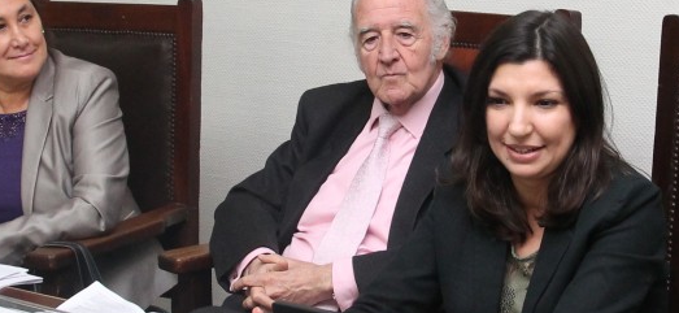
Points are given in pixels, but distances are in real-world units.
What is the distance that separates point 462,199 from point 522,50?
0.27 metres

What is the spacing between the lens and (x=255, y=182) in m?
3.04

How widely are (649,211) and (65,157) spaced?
5.34ft

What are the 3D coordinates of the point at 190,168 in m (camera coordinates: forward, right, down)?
(3.16, -0.36, 0.03)

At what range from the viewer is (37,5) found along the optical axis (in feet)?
10.9

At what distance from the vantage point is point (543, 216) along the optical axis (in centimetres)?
201

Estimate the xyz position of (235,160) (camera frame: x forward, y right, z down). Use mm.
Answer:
(3846, -301, 12)

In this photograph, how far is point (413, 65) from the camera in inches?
108

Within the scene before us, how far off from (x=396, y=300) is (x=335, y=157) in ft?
2.66

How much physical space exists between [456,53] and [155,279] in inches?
36.1

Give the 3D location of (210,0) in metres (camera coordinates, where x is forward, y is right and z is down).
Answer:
(3.78, -0.36, -0.44)

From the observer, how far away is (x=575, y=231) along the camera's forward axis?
1963mm

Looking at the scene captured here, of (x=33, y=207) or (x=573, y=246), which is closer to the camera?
(x=573, y=246)

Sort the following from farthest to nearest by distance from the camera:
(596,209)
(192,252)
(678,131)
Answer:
(192,252), (678,131), (596,209)

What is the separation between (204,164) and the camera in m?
3.94

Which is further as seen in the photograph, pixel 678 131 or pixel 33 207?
pixel 33 207

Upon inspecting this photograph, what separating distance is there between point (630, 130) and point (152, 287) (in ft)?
3.89

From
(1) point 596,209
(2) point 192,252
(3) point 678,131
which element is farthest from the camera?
(2) point 192,252

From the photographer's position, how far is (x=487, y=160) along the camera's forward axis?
6.91 feet

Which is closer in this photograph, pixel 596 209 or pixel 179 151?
pixel 596 209

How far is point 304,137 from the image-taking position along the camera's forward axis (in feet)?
9.83

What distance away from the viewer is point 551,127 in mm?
1994

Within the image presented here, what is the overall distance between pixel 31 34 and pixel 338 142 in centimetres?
78
